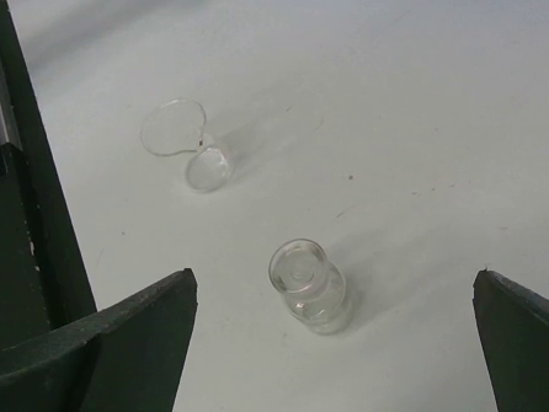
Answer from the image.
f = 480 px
Measured from the camera, the vial located at (312,285) is 29.4 cm away.
To line up with the vial located at (312,285), the gripper must shift left.
